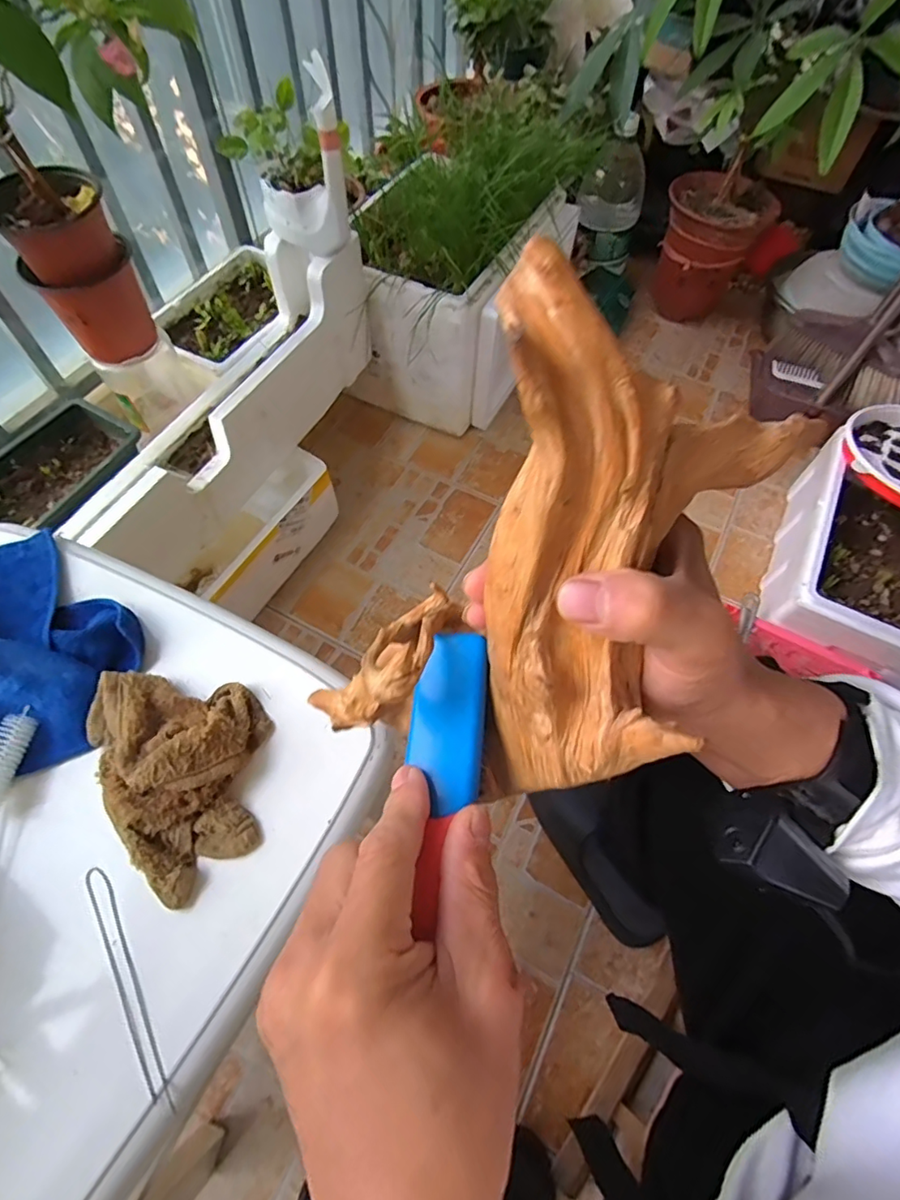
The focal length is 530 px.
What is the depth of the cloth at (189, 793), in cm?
35.5
